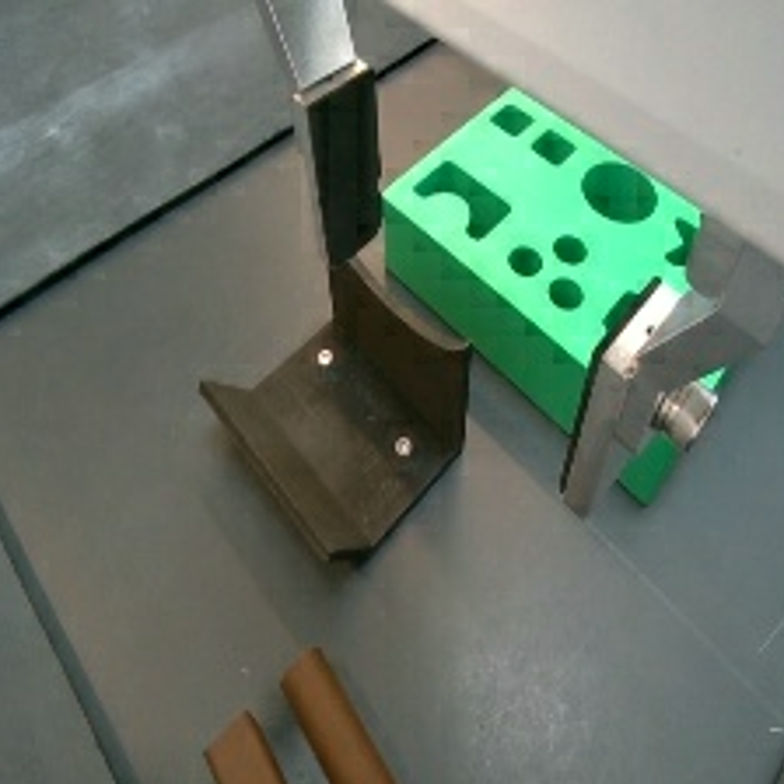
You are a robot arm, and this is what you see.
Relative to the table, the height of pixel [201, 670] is 0.0 centimeters.
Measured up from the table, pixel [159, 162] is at 2.3 centimeters.
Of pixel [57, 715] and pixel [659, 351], pixel [659, 351] is higher.
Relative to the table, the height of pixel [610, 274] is 4.9 centimeters.
